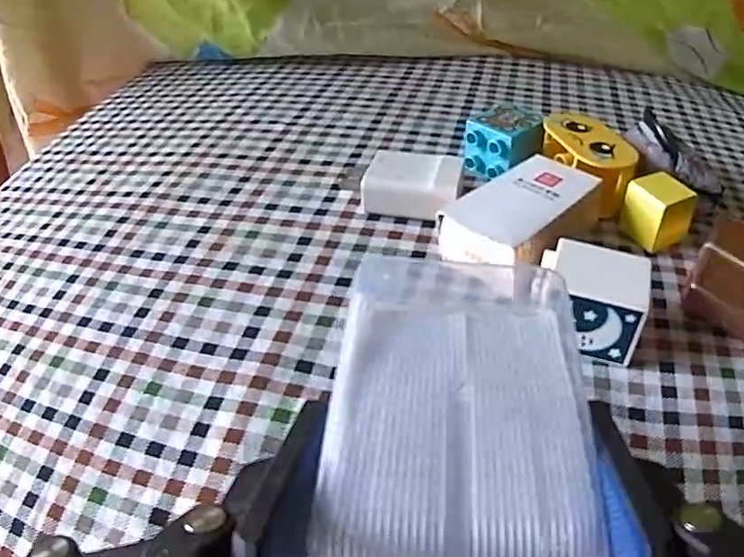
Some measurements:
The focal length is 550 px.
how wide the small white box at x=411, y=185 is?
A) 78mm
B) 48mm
B)

